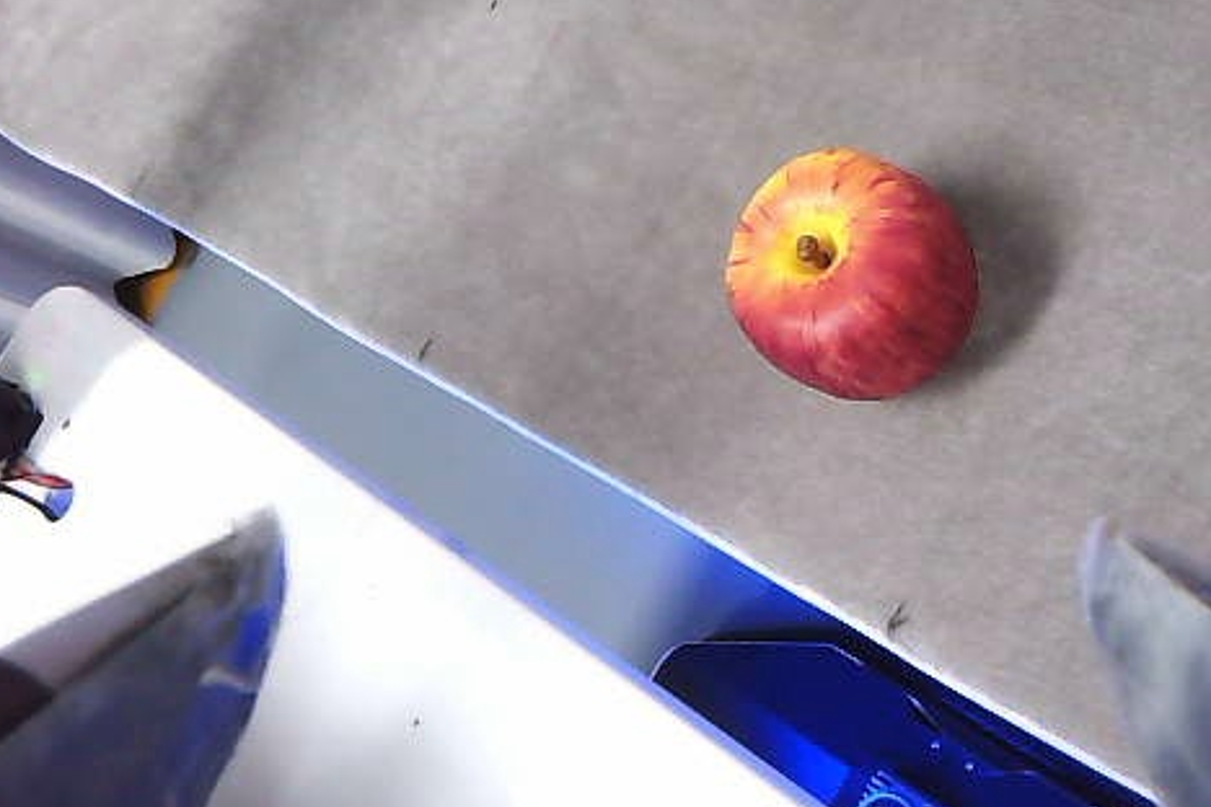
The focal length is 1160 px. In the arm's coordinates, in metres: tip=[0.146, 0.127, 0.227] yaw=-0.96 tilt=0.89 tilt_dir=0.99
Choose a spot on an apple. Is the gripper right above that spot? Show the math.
Apple: at (855, 267)
Spot straight below the gripper: (1023, 739)
Gap right in the picture ≈ -0.021 m
Gap up in the picture ≈ 0.117 m
Picture right, in the arm's axes = (cos(yaw), sin(yaw)) = (cos(-0.96), sin(-0.96)) = (0.574, -0.819)
Picture up, in the arm's axes = (-sin(yaw), cos(yaw)) = (0.819, 0.574)
Move = gap right · picture right + gap up · picture up = -0.021 · (0.574, -0.819) + 0.117 · (0.819, 0.574) = (0.084, 0.084) m
New position = tip + move = (0.146, 0.127) + (0.084, 0.084) = (0.230, 0.211) m
Length of the move = √(0.084² + 0.084²) = 0.119 m
Lined up (within 0.02 m)? 0.119 ≥ 0.02, so no
